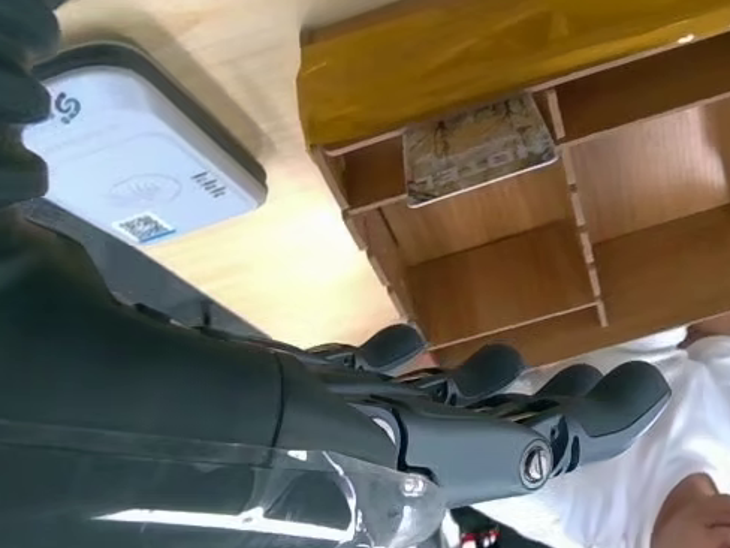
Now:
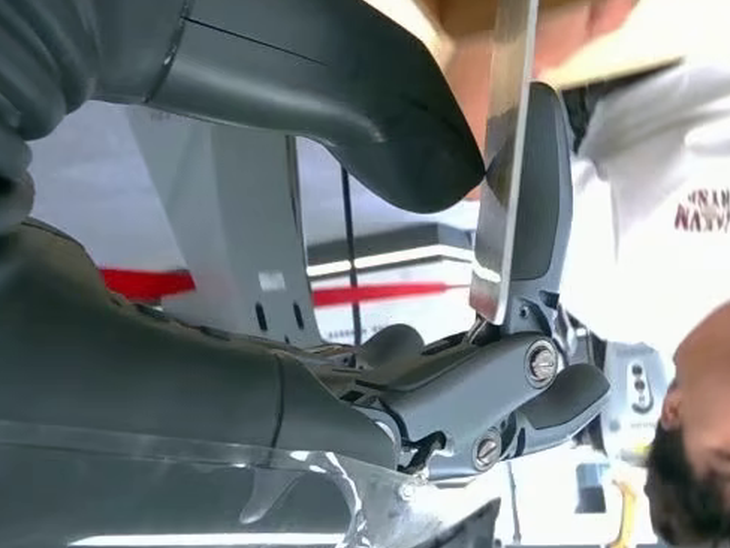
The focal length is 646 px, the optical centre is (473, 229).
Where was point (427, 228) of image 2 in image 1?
hidden
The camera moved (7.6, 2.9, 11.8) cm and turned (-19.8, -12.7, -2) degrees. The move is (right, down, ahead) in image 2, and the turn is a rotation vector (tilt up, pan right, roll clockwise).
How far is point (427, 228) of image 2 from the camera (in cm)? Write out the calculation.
Match in image 1: hidden, so can't triangulate
Estimated depth: about 539.9 cm
